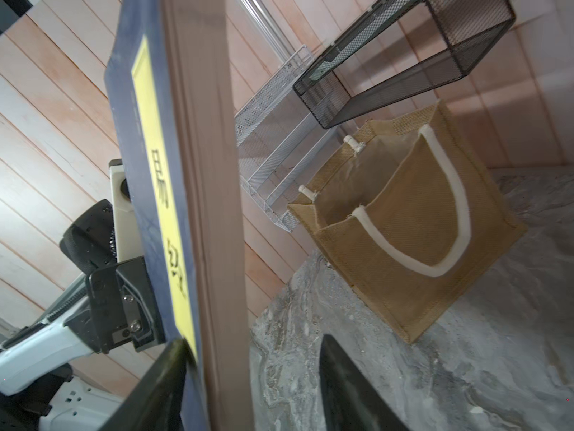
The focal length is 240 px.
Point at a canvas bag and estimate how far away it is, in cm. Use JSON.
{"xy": [403, 213], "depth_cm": 35.1}
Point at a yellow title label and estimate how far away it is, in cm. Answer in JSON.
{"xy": [142, 72], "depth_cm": 7.2}
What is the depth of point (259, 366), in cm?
59.8
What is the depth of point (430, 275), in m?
0.290
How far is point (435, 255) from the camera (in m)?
0.362
